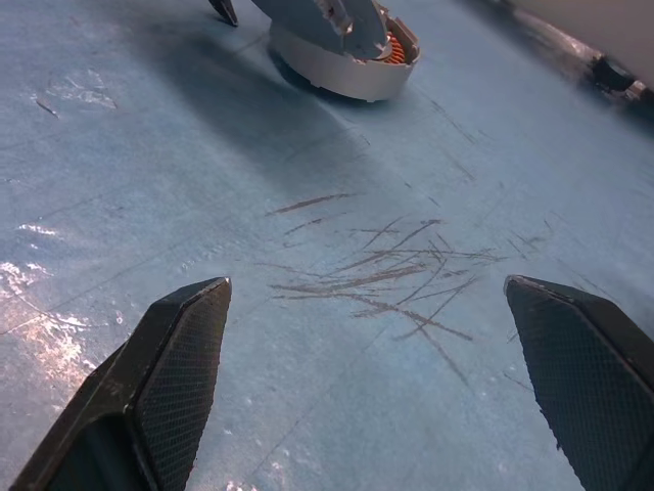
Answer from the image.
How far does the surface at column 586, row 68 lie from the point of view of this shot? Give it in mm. 518 mm
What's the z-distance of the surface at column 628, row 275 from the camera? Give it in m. 0.244 m
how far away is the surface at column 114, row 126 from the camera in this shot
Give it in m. 0.171 m
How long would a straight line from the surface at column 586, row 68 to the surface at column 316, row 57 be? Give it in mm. 473 mm
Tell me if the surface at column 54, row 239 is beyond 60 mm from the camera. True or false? true
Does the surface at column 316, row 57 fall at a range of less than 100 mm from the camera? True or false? false
